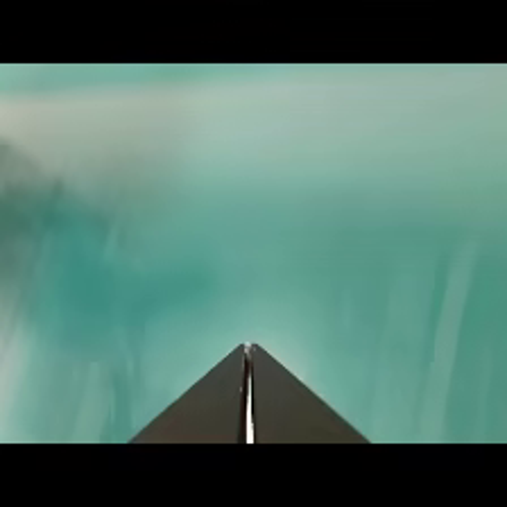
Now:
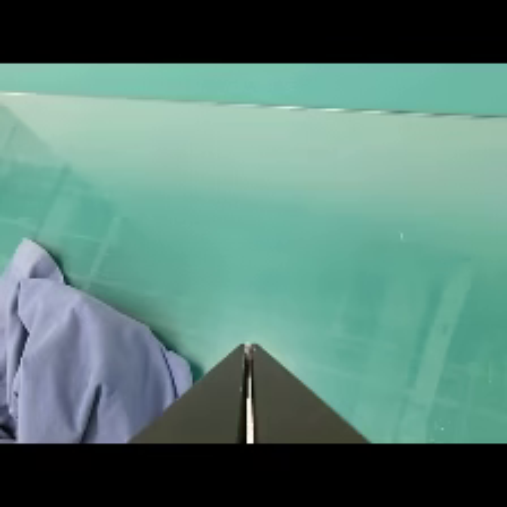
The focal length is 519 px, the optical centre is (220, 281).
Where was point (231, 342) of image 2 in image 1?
[208, 351]
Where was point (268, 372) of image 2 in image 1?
on the gripper
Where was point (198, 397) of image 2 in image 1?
on the gripper
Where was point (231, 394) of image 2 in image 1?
on the gripper
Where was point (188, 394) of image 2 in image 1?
on the gripper
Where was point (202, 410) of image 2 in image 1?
on the gripper
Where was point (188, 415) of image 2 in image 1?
on the gripper
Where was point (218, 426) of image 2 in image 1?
on the gripper
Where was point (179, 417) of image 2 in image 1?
on the gripper
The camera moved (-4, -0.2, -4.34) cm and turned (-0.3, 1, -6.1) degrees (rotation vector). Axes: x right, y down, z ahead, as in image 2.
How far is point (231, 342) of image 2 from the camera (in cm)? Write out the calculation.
Match in image 1: (208, 351)
Lens distortion: small
Without the rotation = (208, 351) rotated by (0.3, -1, 6.1) degrees = (192, 346)
Shift in x = 192 - 231 = -39 px
Pixels from centre = 192 - 220 = -28 px
Depth = (focal length × move right - pixels from centre × move ahead) / shift = (519 × (-4) - (-28) × (-4.34)) / (-39) = (-2076 - 121.52) / (-39) = -2197.52 / (-39) = 56.3 cm
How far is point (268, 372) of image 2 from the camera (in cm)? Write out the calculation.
Match in image 1: it moves with the camera, so can't triangulate
Depth ≈ 14.1 cm
